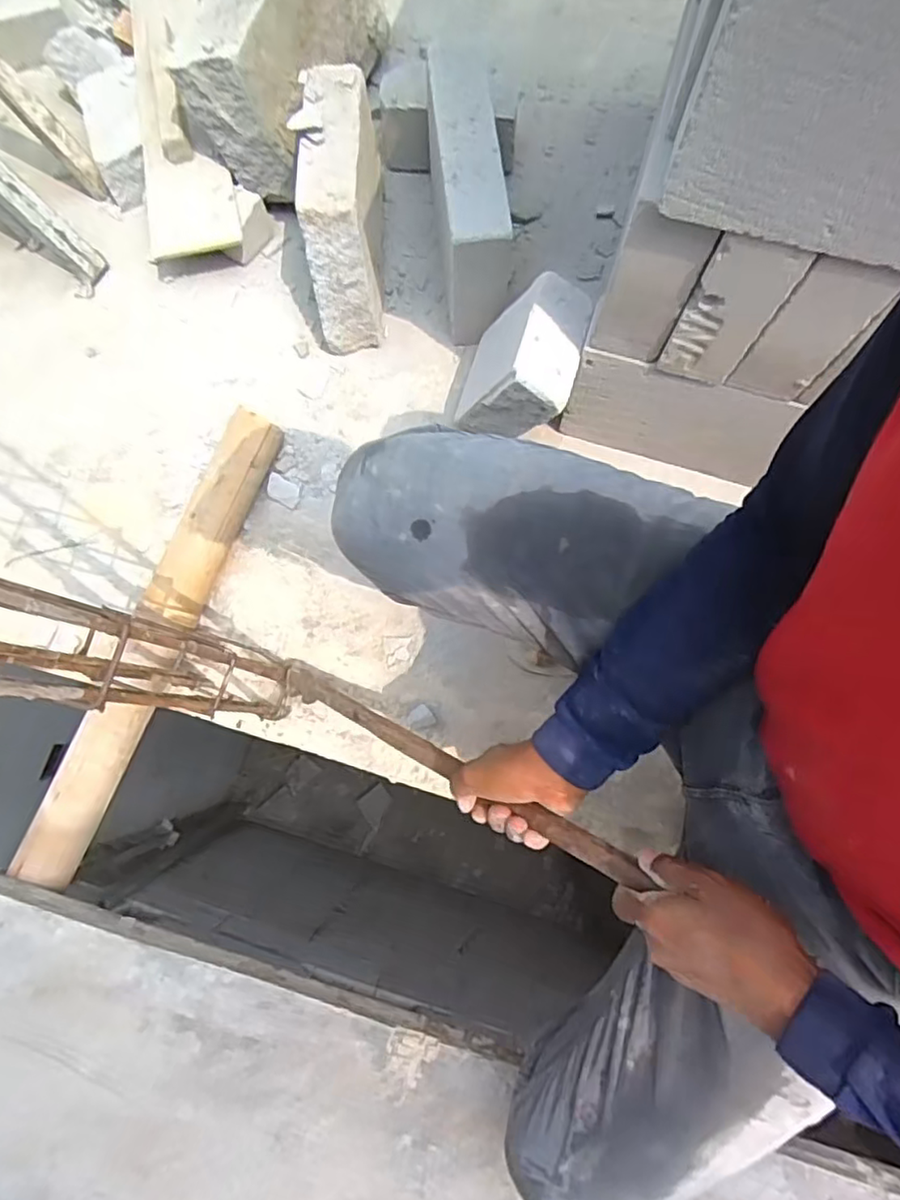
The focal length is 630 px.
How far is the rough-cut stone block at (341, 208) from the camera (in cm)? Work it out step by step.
Edges: (328, 65), (350, 353)
Actual size ≈ 39.8 cm
Size in pixels = √((350 - 328)² + (353 - 65)²) = 289 px
Depth = focal length · actual size / size in pixels = 630 · 39.8 / 289 = 86.8 cm
